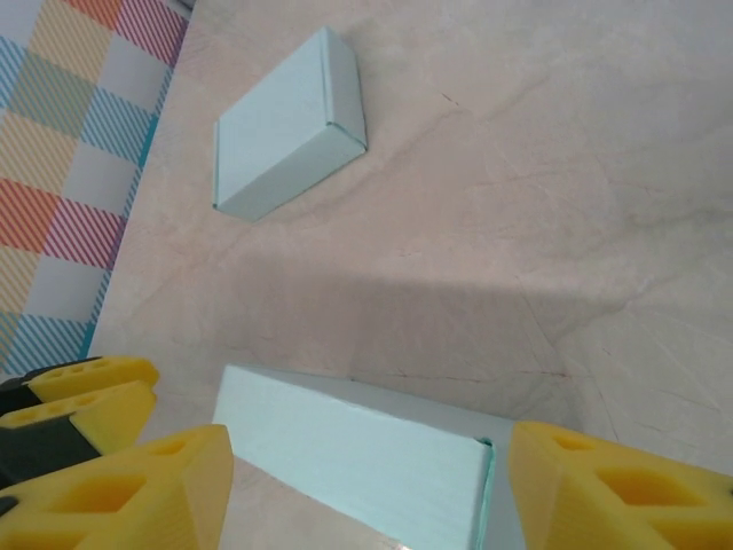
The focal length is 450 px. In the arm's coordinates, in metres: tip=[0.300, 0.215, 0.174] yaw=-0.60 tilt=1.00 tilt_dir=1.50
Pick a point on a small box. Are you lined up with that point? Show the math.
Small box: pixel (293, 131)
Spot straight below the gripper: (492, 444)
Gap right in the image ≈ -0.162 m
Gap up in the image ≈ 0.232 m
Image right, in the arm's axes = (cos(yaw), sin(yaw)) = (cos(-0.60), sin(-0.60)) = (0.825, -0.565)
Image up, in the arm's axes = (-sin(yaw), cos(yaw)) = (0.565, 0.825)
Move = gap right × image right + gap up × image up = -0.162 × (0.825, -0.565) + 0.232 × (0.565, 0.825) = (-0.003, 0.283) m
New position = tip + move = (0.300, 0.215) + (-0.003, 0.283) = (0.297, 0.498) m
Length of the move = √((-0.003)² + 0.283²) = 0.283 m
Lined up (within 0.02 m)? 0.283 ≥ 0.02, so no
